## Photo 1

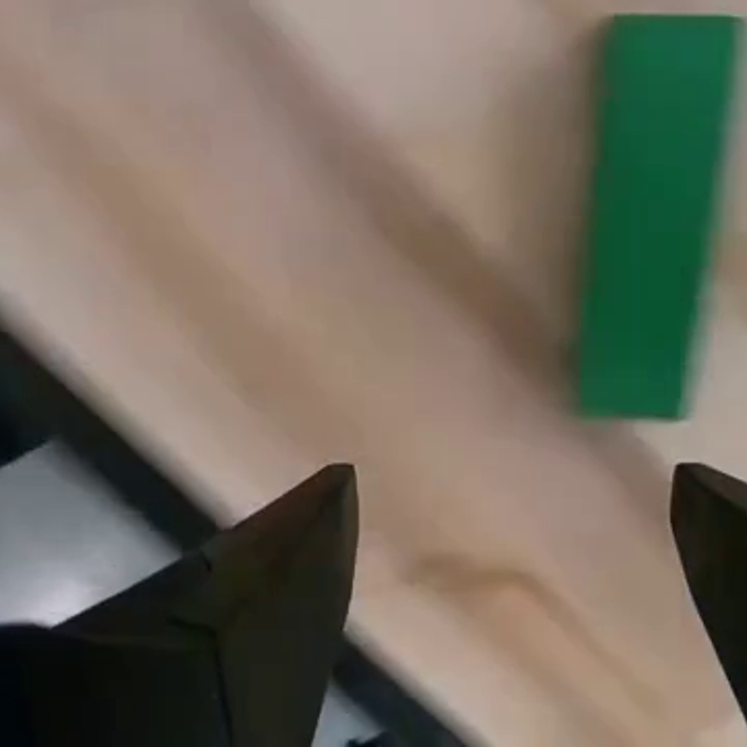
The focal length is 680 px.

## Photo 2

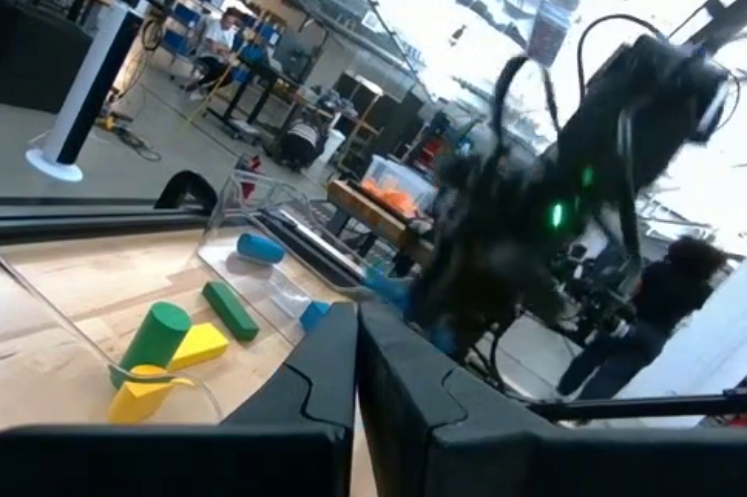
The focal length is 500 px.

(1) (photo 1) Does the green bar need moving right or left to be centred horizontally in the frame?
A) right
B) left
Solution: B)
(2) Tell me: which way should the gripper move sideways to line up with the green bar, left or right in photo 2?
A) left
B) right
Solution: A)
